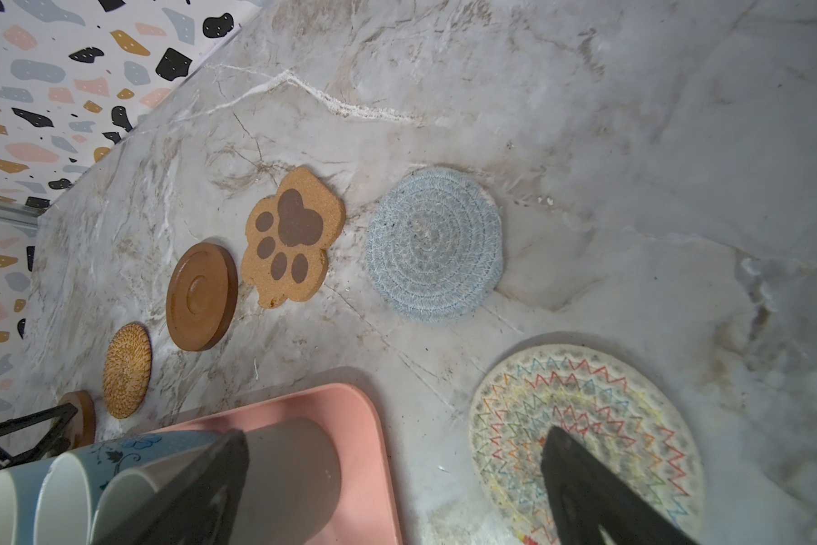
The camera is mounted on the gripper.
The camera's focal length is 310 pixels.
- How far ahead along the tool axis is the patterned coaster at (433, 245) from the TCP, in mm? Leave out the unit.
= 143
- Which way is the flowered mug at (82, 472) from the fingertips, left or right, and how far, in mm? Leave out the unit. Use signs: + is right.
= -194
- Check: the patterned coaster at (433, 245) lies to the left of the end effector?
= No.
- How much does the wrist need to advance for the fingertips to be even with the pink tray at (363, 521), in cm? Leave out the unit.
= 5.4
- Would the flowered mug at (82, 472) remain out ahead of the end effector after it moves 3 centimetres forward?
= Yes.
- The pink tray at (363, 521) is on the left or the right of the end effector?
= left
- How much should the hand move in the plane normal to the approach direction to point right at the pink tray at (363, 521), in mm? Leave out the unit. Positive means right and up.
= -22, -151
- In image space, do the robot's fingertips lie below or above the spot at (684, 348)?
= Below.
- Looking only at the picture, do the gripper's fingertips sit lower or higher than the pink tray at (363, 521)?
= Higher.
